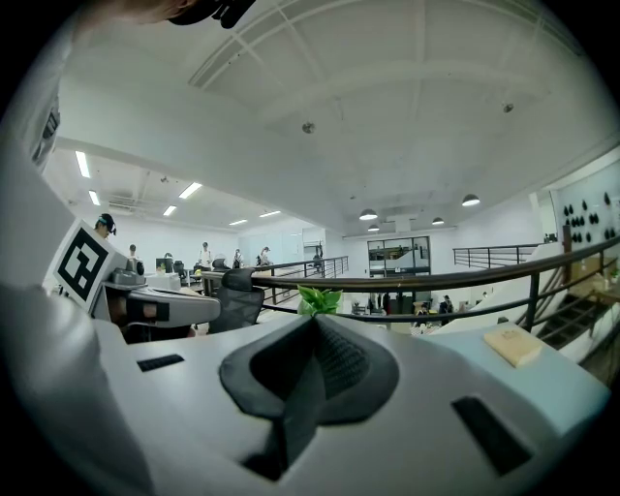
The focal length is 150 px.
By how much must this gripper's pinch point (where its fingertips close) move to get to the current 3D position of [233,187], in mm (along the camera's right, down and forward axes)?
(-1238, -898, 1887)

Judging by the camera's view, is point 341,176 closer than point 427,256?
Yes

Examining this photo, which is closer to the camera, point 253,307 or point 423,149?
point 253,307

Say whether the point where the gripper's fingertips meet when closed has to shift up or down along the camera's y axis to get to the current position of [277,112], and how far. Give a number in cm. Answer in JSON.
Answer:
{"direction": "up", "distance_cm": 222.4}

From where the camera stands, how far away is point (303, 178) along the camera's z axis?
3.468m

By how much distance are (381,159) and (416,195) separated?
2.543 meters

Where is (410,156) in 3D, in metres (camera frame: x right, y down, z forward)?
(2.260, -2.050, 2.818)

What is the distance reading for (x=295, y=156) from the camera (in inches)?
119.12

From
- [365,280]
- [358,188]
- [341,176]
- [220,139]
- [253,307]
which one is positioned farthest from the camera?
[358,188]

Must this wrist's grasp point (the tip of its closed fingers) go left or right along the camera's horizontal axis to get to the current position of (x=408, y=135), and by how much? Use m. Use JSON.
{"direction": "right", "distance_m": 1.874}

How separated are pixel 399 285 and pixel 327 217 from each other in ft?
14.503

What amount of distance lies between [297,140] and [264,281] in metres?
2.806

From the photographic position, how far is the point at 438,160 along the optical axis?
2735 mm

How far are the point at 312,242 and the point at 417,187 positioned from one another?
4189 millimetres

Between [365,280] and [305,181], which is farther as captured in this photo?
[305,181]

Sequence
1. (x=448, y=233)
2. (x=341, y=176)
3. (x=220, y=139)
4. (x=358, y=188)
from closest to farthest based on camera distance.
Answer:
(x=220, y=139), (x=341, y=176), (x=358, y=188), (x=448, y=233)

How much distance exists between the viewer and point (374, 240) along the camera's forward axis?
261.85 inches

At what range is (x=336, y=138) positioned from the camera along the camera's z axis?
250.4 centimetres

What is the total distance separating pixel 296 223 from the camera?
5728 millimetres

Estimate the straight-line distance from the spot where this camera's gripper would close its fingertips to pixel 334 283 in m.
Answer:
0.750

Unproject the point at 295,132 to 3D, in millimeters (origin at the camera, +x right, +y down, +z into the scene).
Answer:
(-363, -2077, 2356)

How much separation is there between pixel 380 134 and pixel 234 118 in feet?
8.569

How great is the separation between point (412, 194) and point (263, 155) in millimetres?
4865

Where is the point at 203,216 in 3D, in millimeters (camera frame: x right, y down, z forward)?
(-4578, -1070, 5115)

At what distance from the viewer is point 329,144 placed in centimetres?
269.0

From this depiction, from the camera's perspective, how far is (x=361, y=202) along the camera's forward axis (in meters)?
5.275

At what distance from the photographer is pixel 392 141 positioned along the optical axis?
248.4cm
